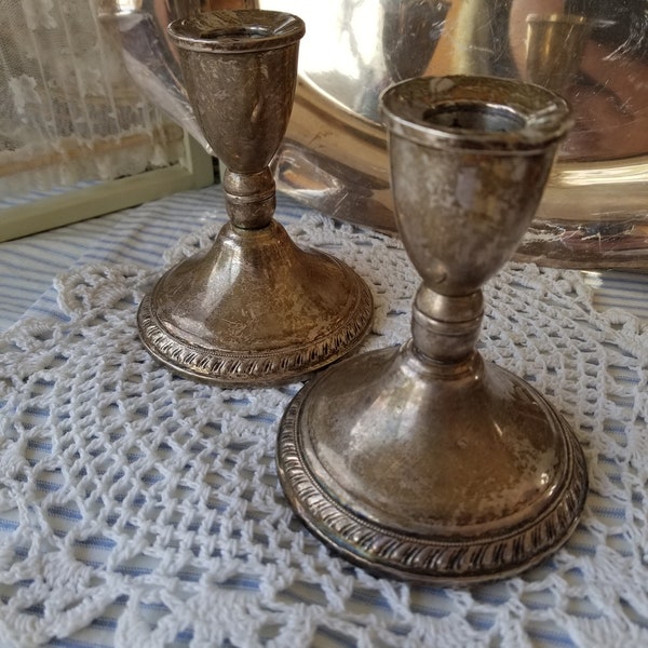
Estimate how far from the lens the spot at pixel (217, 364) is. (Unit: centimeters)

Its depth is about 30.3 cm.

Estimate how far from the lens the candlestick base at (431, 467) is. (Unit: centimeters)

Its depth is about 25.4 cm.

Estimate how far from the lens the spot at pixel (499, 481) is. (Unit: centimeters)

Its depth is about 25.3 cm.

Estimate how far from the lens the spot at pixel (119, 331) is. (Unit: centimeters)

Its depth is about 32.8 cm.

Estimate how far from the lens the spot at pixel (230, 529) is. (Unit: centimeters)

Its depth is about 25.9 cm.

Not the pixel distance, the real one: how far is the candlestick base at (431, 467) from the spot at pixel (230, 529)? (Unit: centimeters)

~5.3 cm

